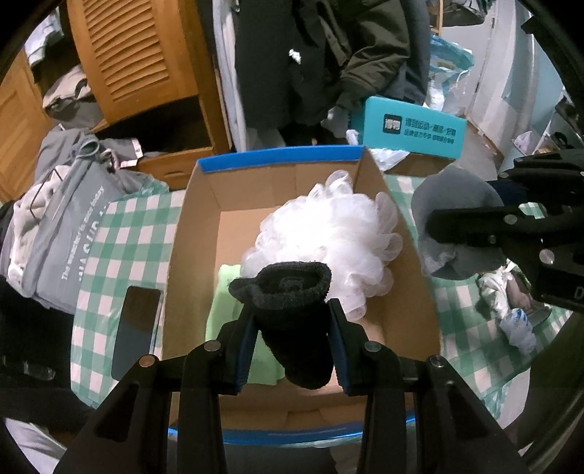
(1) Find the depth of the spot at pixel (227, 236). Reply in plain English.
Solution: The estimated depth of the spot at pixel (227, 236) from the camera is 328 millimeters.
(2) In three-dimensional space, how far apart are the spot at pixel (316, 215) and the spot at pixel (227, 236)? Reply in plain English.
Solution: The distance of the spot at pixel (316, 215) from the spot at pixel (227, 236) is about 184 millimeters.
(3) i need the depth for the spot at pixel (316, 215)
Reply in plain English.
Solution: Looking through the camera, the spot at pixel (316, 215) is about 186 millimeters away.
